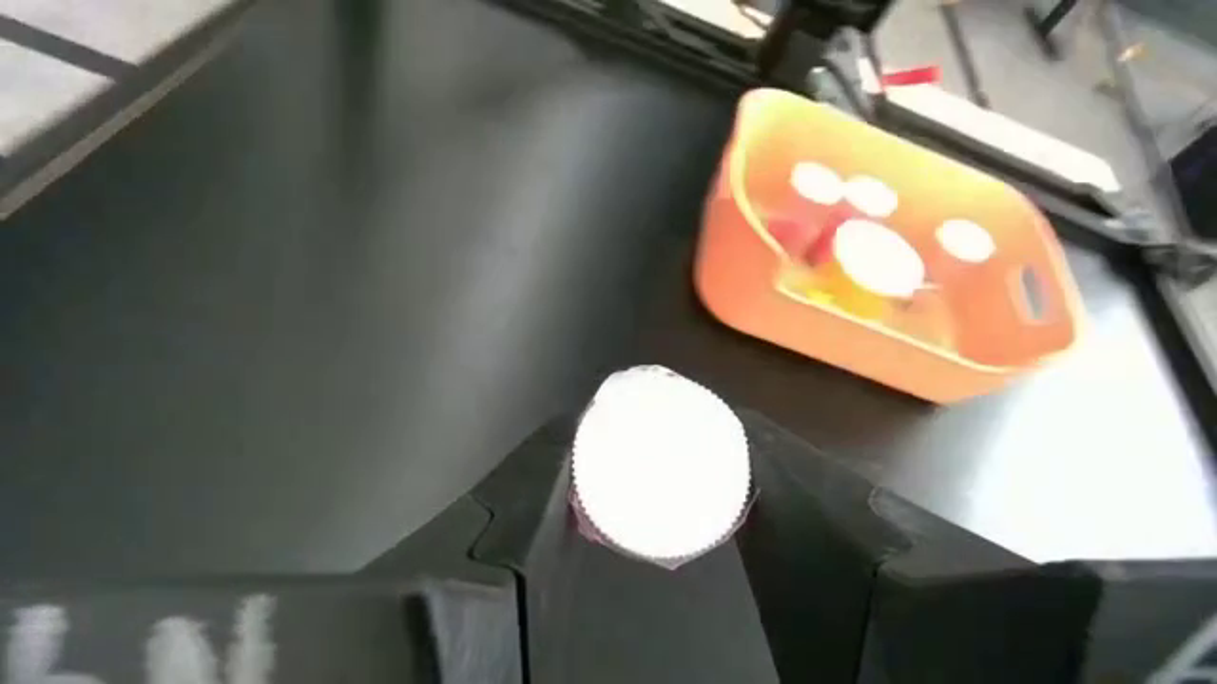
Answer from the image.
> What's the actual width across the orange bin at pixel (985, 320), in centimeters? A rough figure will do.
I'd estimate 20 cm.
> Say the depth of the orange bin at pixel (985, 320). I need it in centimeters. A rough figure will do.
Close to 36 cm.
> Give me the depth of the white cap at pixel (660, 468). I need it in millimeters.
Around 82 mm.
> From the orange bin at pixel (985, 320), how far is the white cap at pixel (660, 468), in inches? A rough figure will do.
They're about 14 in apart.
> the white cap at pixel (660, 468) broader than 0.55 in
Yep
